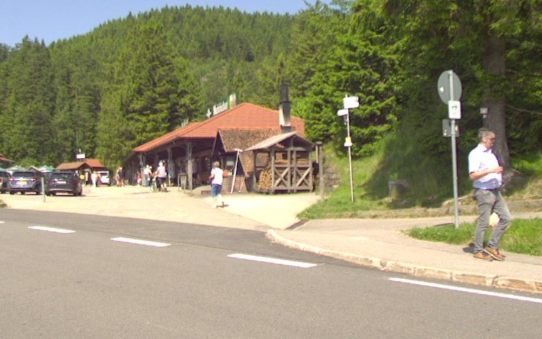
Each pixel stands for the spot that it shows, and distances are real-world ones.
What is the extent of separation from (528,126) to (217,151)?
77.0 feet

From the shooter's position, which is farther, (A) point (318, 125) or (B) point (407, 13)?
(A) point (318, 125)

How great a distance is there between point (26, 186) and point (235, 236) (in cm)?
2638

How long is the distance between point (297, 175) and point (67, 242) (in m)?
19.8

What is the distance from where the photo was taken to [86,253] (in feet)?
31.9

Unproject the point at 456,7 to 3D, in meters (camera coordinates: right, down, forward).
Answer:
(3.99, -3.42, 13.93)

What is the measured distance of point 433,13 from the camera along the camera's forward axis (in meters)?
13.5

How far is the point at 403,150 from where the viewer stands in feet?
79.5

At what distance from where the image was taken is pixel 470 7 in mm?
15086

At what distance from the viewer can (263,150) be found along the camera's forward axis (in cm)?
3218

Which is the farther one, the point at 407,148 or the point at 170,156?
the point at 170,156

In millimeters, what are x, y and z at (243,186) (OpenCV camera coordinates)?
(-1619, 912, 35316)

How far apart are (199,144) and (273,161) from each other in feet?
36.4

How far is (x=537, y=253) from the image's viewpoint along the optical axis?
9685 millimetres

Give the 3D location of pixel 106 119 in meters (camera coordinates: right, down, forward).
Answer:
(-20.68, -6.11, 77.07)

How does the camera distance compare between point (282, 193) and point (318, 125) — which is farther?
point (318, 125)

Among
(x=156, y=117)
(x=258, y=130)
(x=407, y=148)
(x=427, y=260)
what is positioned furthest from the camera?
(x=156, y=117)

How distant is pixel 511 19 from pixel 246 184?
913 inches

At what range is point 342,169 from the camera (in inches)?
1106

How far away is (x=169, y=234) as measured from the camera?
41.6 feet

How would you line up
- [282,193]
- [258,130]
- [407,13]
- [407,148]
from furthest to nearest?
[258,130]
[282,193]
[407,148]
[407,13]

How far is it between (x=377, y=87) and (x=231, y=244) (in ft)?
58.2

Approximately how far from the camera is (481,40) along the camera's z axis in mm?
15558
